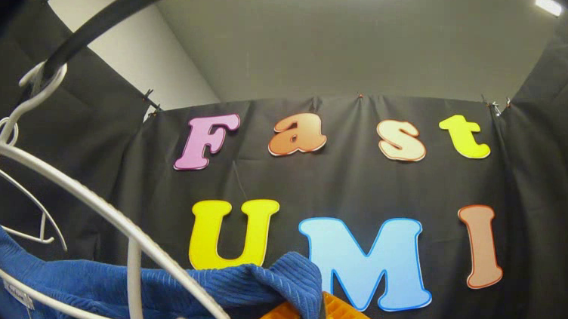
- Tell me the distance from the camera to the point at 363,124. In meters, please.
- 0.91 m.
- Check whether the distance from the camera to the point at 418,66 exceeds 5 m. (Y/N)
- N.
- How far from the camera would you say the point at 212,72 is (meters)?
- 2.66 m.
